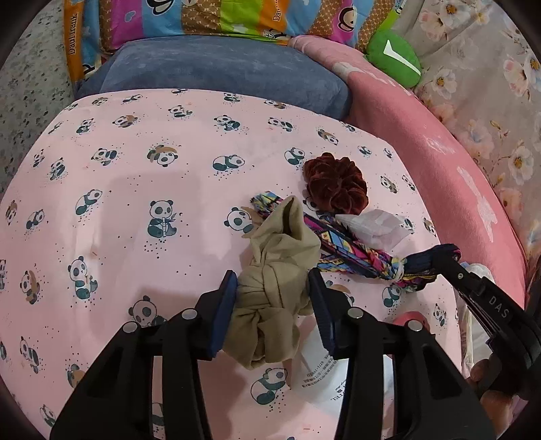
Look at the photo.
Prompt: So how far away from us is the maroon scrunchie at pixel column 336, row 184 in this picture?
A. 0.377m
B. 0.102m
C. 0.196m
Response: C

Prompt: So how far away from us is the multicoloured patterned cloth at pixel column 351, row 250 in this picture?
A. 0.320m
B. 0.157m
C. 0.651m
Response: B

Prompt: So how far away from us is the blue cushion at pixel column 216, row 70 in this picture?
A. 0.362m
B. 0.211m
Response: A

Prompt: So how far away from us is the pink panda sheet at pixel column 135, row 202 in this picture?
A. 0.073m
B. 0.327m
C. 0.154m
Response: C

Prompt: So how far away from us is the white paper label at pixel column 324, row 369 in this picture?
A. 0.060m
B. 0.106m
Response: B

Prompt: So how far away from us is the knotted tan cloth at pixel column 274, row 288 in this picture?
A. 0.116m
B. 0.210m
C. 0.063m
Response: A

